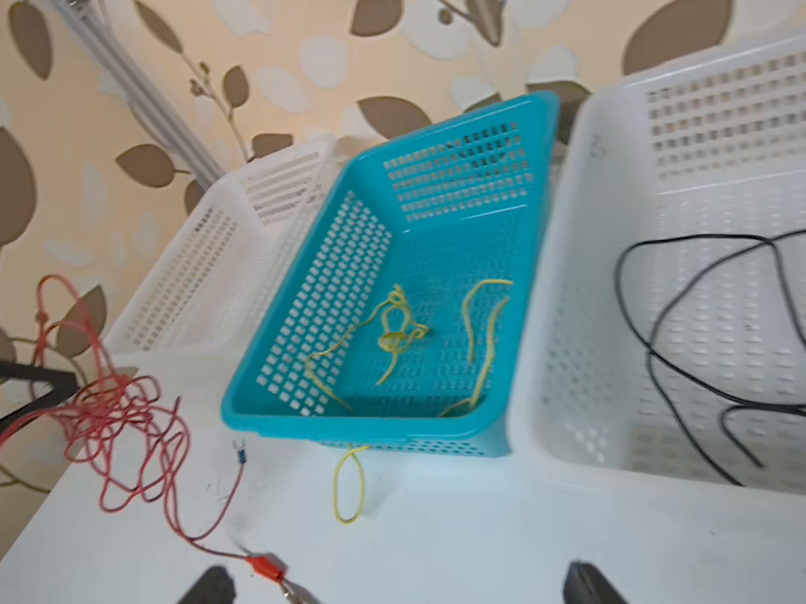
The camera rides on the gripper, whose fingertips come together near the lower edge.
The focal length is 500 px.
In this wrist-cam shot, is the red-sleeved clip on the left or the right side of the fingers? Answer in a sentence.
=> Pretty sure it's left.
what depth is the red-sleeved clip at
Give it in mm. Tell me briefly.
=> Close to 429 mm.
